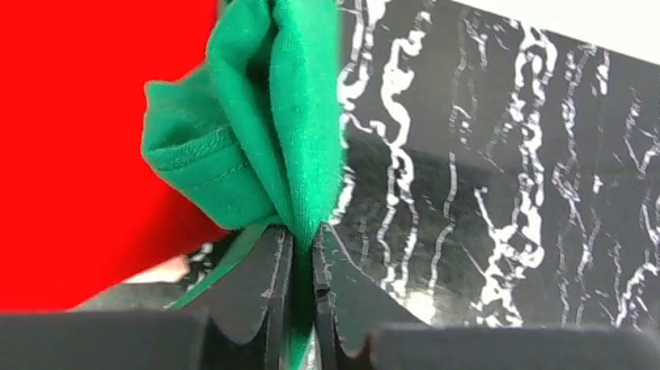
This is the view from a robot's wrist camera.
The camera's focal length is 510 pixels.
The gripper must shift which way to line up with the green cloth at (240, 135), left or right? Left
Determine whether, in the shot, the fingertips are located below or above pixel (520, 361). Above
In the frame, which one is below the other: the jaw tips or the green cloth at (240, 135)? The jaw tips
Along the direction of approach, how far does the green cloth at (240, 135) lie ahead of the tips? ~0.3 in
